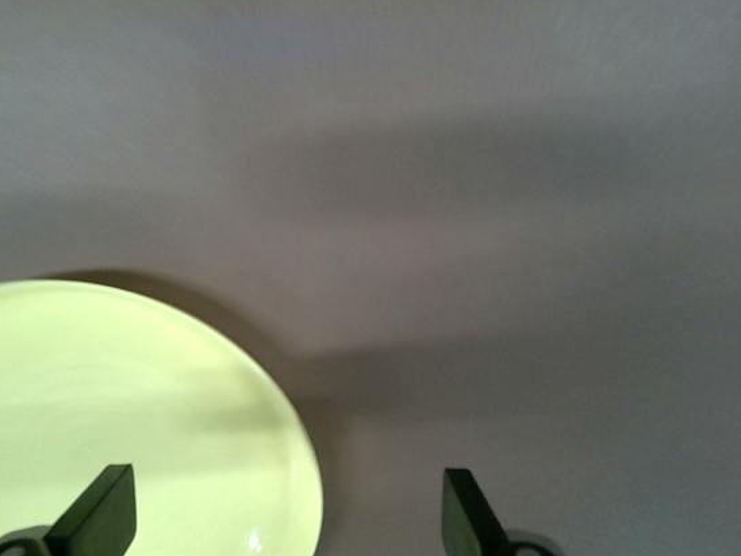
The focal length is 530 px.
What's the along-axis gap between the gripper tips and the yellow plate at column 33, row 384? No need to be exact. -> 5 cm
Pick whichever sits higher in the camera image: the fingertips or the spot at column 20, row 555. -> the fingertips
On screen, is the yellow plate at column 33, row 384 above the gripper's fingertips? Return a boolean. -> true
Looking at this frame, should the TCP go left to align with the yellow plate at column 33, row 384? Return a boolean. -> true
